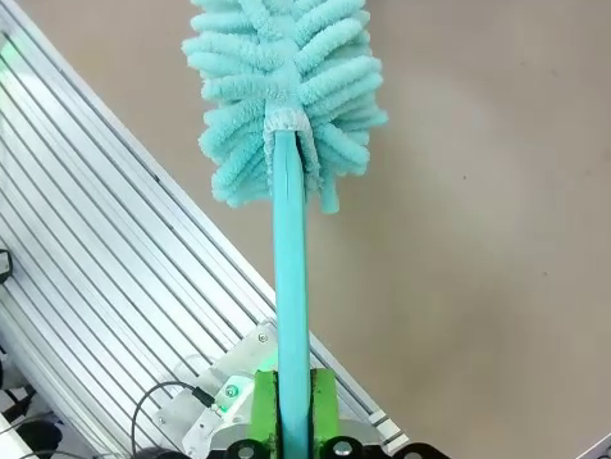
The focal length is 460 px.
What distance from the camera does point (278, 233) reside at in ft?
0.433

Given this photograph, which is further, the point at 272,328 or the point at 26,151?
the point at 26,151

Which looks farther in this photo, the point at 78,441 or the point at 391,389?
the point at 78,441

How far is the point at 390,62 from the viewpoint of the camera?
0.342 meters

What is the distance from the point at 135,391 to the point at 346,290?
0.404 m

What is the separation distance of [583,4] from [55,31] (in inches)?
19.10

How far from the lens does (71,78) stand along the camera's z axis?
549mm

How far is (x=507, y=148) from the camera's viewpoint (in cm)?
33.5

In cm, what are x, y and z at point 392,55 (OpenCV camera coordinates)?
(6.9, -13.5, 34.0)

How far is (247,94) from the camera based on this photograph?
0.132 metres

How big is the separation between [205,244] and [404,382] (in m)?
0.288

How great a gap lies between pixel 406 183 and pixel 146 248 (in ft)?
1.160

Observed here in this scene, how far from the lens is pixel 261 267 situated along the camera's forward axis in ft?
1.289

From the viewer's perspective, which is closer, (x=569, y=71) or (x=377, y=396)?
(x=569, y=71)

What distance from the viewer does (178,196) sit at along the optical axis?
0.545 m

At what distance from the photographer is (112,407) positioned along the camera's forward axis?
0.623 m

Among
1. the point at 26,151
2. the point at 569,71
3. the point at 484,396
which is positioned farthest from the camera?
the point at 26,151

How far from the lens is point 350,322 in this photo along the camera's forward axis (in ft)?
1.259

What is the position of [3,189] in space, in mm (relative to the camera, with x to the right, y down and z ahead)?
(-457, -69, 597)

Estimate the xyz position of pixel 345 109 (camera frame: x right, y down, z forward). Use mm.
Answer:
(13, -38, 143)

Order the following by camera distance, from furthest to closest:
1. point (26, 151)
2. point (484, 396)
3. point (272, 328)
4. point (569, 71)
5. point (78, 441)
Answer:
point (78, 441) → point (26, 151) → point (272, 328) → point (484, 396) → point (569, 71)

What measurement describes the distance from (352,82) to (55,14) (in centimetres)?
40.3

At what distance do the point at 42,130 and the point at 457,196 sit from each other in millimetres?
545
